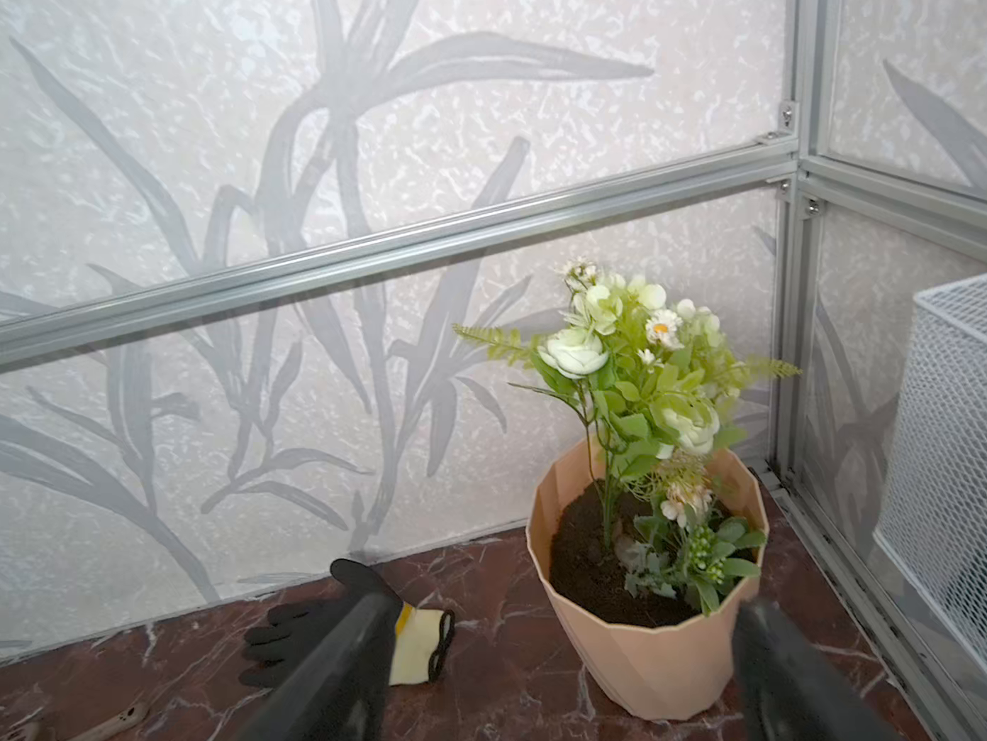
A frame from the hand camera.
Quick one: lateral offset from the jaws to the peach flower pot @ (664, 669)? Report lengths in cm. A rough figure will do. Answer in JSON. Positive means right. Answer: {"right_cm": 8}
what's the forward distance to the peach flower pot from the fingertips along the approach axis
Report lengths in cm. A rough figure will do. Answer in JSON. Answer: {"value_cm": 16}
